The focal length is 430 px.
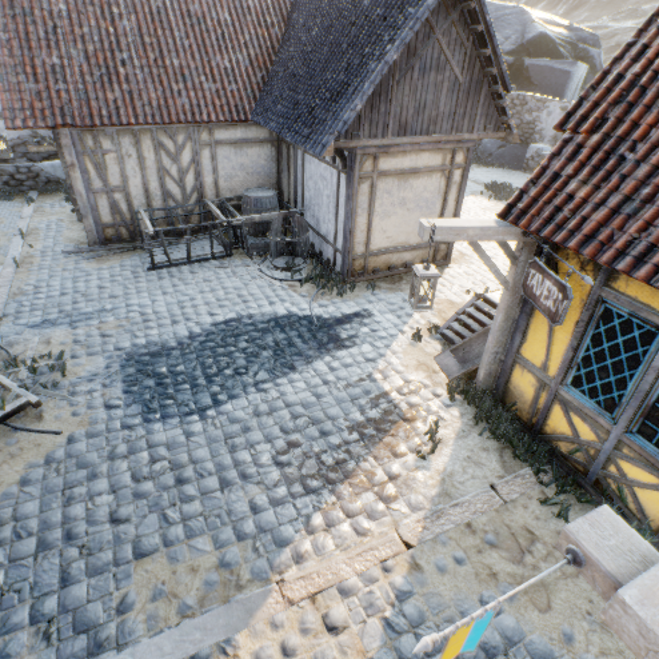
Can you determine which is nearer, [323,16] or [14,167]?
[323,16]

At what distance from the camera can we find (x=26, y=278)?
9.57 metres

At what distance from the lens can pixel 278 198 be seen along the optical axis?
11.8 metres

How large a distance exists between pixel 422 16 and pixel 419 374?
19.7ft

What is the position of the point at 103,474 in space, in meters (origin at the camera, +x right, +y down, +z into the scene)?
(-2.89, 1.84, 5.43)

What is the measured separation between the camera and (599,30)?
40876 mm

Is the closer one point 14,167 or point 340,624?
point 340,624

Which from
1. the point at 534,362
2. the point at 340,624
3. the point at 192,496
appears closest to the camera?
the point at 340,624

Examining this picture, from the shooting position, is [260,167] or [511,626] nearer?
[511,626]

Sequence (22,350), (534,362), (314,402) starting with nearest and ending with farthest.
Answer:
(534,362)
(314,402)
(22,350)

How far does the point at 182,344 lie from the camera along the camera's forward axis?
25.4 ft

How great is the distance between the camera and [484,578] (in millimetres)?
4599

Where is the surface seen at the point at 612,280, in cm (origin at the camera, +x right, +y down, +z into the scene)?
(307, -53, 467)

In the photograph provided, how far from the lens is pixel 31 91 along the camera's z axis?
913 cm

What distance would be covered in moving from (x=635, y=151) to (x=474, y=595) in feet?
16.2

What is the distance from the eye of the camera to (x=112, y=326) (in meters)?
8.14

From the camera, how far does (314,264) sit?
10350mm

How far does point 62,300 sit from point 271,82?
7363 millimetres

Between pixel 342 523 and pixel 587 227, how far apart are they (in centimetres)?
424

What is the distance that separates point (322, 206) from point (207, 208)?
3554 mm

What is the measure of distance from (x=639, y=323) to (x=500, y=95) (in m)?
6.52

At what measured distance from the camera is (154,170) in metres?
10.6

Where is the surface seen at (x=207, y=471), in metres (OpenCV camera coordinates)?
(-1.59, 1.84, 5.53)
